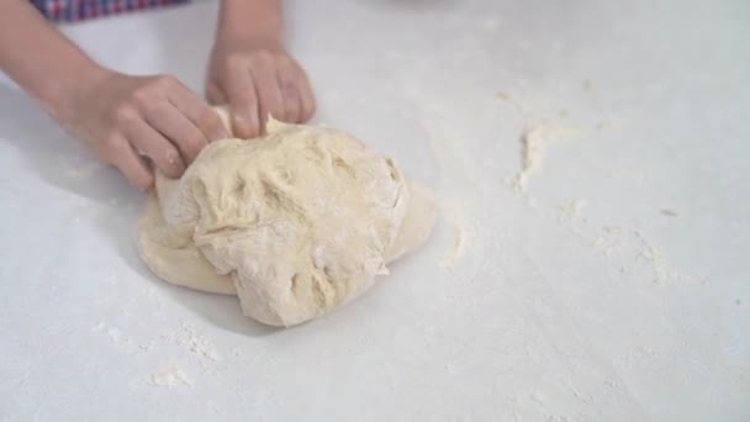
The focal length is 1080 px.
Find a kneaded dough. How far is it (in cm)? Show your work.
Location: (285, 221)
Edges: (137, 233), (436, 209)
Apparent size = √((436 − 137)² + (233 − 209)²) = 300 px
Actual size ≈ 25.0 cm
Depth = focal length × actual size ÷ apparent size = 1080 × 25.0 ÷ 300 = 90.0 cm
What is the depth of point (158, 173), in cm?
97.2
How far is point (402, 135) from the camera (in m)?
1.084
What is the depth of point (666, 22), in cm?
123.1
